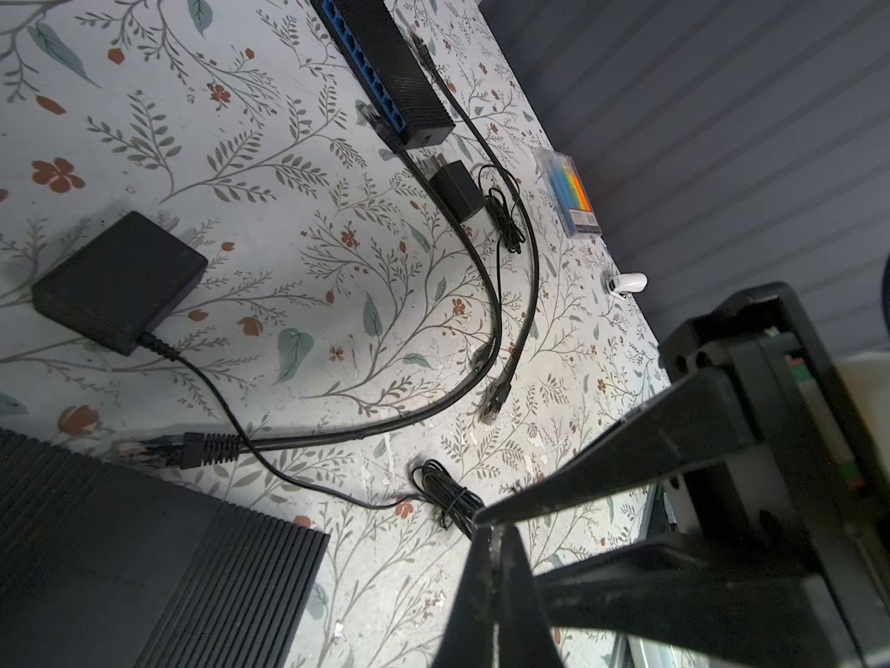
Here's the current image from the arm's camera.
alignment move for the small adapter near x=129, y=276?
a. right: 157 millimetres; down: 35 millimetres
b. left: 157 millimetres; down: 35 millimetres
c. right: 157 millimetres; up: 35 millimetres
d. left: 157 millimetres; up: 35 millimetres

d. left: 157 millimetres; up: 35 millimetres

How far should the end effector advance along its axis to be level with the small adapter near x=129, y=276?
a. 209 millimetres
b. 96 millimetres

b. 96 millimetres

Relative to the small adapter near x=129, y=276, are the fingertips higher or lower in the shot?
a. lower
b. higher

a. lower

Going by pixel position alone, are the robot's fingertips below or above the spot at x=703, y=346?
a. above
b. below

b. below

